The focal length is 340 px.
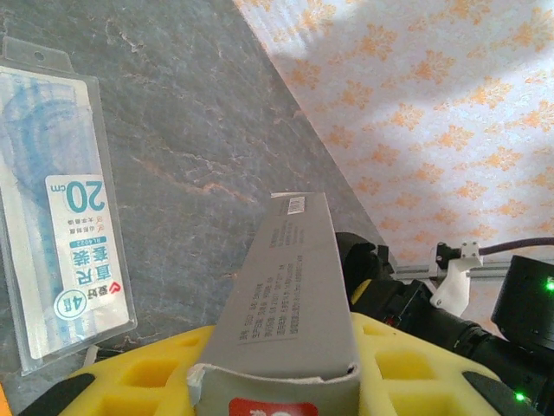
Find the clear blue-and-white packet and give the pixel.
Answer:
[61,251]

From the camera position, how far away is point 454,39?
46.9 cm

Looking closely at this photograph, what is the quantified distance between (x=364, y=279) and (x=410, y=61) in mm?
335

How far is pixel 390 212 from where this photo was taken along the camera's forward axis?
0.785 meters

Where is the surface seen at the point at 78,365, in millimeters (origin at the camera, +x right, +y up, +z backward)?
(-151, -121, -262)

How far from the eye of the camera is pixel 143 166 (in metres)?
0.334

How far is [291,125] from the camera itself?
22.80 inches

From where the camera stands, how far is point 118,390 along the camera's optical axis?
0.195ft

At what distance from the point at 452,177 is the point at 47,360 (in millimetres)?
679

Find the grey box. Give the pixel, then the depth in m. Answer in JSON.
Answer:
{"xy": [286, 286], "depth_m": 0.094}

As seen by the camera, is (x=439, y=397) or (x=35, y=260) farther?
(x=35, y=260)

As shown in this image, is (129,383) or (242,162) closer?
(129,383)

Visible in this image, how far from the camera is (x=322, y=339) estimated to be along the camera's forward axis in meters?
0.070

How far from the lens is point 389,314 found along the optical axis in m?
0.322

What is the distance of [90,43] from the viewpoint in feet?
1.011

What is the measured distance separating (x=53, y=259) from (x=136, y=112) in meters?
0.159

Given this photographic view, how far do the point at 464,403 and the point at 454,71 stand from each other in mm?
560

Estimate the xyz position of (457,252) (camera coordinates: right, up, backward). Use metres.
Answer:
(0.188, -0.044, -0.344)

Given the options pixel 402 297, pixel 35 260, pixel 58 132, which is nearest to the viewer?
pixel 35 260
